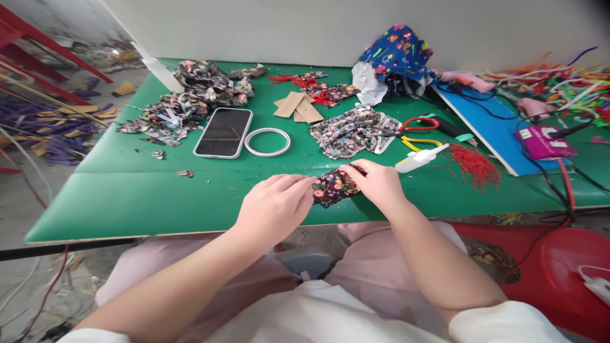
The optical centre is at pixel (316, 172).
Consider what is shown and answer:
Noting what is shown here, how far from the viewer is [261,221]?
0.488ft

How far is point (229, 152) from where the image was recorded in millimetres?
269

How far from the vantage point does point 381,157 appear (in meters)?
0.313

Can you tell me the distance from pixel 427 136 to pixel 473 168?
13.0 cm

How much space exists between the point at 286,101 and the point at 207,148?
223mm

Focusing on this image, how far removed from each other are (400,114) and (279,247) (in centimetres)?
97.1

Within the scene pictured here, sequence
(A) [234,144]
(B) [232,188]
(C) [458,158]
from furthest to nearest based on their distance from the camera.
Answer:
(C) [458,158] → (A) [234,144] → (B) [232,188]

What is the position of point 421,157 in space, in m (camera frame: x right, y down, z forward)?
(0.170, -0.033, 0.242)

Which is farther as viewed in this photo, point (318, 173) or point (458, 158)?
point (458, 158)

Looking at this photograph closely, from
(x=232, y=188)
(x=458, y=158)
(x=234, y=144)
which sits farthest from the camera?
(x=458, y=158)

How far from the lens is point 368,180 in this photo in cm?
22.5

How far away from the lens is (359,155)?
306 mm

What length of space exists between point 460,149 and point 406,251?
0.320m

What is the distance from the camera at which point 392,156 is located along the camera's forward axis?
317mm

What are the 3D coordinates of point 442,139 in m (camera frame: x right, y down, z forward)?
(0.302, -0.102, 0.356)

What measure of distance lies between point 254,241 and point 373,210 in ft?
0.608

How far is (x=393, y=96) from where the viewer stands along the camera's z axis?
0.416 meters

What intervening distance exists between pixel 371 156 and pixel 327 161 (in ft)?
0.309

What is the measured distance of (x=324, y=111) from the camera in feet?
1.171

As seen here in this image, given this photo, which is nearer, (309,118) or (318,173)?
(318,173)

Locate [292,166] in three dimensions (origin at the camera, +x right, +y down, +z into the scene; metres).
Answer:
(-0.046, -0.013, 0.280)

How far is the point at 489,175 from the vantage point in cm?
31.3
